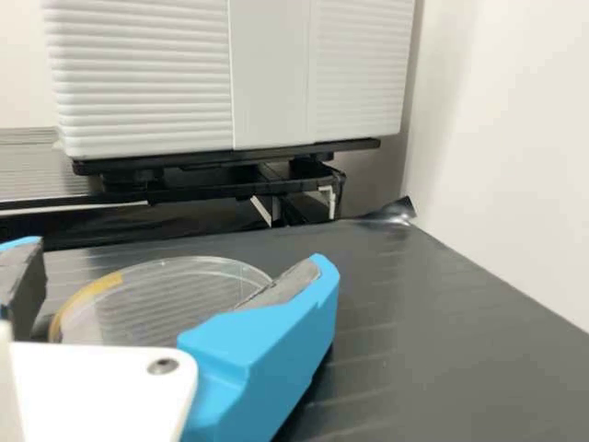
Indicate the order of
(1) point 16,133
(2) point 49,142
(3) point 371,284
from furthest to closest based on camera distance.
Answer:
(1) point 16,133
(2) point 49,142
(3) point 371,284

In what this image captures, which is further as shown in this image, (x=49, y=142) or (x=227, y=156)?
(x=49, y=142)

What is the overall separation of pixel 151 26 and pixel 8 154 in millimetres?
386

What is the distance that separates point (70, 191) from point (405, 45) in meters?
0.338

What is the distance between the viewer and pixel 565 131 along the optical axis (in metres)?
0.308

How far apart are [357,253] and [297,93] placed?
177 millimetres

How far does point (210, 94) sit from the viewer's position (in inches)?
12.79

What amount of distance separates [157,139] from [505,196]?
0.969ft

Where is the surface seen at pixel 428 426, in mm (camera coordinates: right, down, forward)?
(41, 64, 128)

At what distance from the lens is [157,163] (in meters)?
0.332

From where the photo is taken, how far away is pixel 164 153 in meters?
0.326

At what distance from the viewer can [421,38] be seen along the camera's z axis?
41.4 centimetres

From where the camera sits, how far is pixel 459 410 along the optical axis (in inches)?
5.31

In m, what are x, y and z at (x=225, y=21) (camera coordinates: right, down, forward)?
(-0.051, -0.148, 0.311)

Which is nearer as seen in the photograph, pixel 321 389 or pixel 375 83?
pixel 321 389

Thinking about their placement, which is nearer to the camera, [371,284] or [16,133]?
[371,284]

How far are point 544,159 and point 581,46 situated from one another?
8.3cm

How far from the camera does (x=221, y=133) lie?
340mm

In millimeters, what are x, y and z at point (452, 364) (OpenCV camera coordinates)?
(59, 54, 155)

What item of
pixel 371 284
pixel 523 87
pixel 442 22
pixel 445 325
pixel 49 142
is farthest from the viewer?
pixel 49 142

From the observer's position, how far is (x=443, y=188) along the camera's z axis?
1.409ft

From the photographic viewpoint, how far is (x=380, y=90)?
39.8 cm

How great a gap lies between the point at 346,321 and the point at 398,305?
2.8 cm
